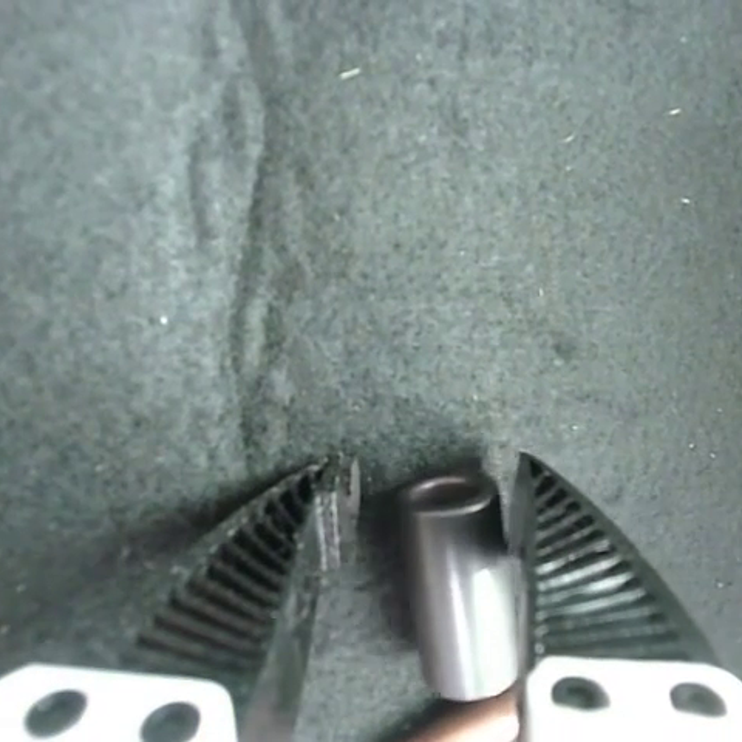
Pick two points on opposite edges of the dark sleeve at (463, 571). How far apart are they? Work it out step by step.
Actual size ≈ 4.2 cm
Endpoints: (450, 475), (480, 697)
Size in pixels = √((480 - 450)² + (697 - 475)²) = 224 px
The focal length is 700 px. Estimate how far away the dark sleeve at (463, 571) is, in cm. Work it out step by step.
Depth = focal length · actual size / size in pixels = 700 · 4.2 / 224 = 13.1 cm
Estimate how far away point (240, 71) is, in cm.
11.5
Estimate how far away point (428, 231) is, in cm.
13.4
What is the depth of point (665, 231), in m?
0.159
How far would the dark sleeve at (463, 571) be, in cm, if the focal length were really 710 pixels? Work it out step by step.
Depth = focal length · actual size / size in pixels = 710 · 4.2 / 224 = 13.3 cm
